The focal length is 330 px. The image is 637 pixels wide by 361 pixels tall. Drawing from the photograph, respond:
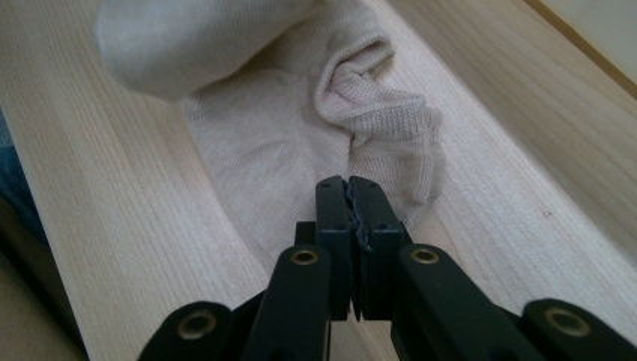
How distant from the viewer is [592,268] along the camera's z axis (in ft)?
0.34

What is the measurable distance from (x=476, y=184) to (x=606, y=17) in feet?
0.23

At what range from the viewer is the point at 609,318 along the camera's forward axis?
10.0 cm

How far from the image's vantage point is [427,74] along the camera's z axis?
0.422 feet

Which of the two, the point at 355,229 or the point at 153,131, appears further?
the point at 153,131

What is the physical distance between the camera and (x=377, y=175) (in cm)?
10.3

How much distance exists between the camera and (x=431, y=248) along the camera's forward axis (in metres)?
0.06

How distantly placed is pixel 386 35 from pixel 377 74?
0.049ft

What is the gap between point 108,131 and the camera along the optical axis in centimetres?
13.7

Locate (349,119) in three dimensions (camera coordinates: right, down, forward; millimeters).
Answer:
(10, -19, 101)

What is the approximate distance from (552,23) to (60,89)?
0.687ft

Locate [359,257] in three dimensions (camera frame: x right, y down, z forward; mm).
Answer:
(8, 15, 65)

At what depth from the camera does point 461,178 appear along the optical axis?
0.12 metres

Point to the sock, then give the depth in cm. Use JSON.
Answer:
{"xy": [301, 142], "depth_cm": 11.1}

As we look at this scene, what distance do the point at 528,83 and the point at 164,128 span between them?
0.474 feet

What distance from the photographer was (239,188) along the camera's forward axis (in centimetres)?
11.9

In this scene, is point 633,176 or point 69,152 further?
point 69,152

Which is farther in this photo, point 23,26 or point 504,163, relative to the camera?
point 23,26
